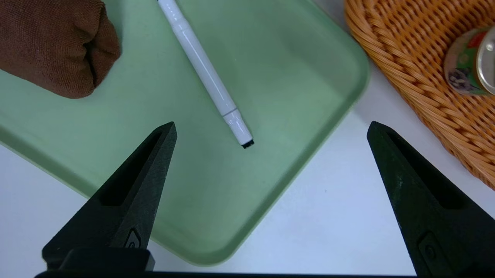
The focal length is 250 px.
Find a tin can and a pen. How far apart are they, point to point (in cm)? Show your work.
Tin can: pixel (468, 64), depth ≈ 21.4 cm
Pen: pixel (205, 73), depth ≈ 22.1 cm
Gap in the image plane ≈ 22.7 cm
Depth gap = 22.1 - 21.4 = 0.7 cm
Straight-line distance = sqrt(gap in the image plane^2 + depth gap^2) = sqrt(22.7^2 + 0.7^2) = 22.7 cm
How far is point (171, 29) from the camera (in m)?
0.226
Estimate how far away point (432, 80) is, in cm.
24.7
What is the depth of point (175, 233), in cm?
25.5
